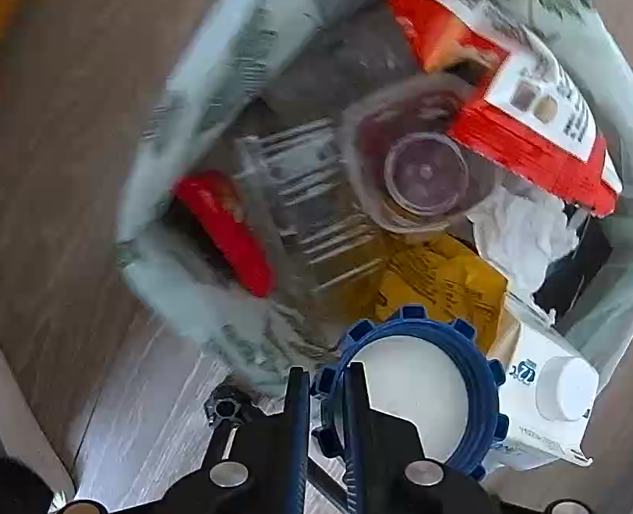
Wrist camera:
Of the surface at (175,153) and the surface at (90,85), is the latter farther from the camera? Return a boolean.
True
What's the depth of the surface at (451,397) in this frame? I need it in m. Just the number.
0.128
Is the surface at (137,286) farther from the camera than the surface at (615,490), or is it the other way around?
surface at (615,490)
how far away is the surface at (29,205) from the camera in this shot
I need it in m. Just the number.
0.336
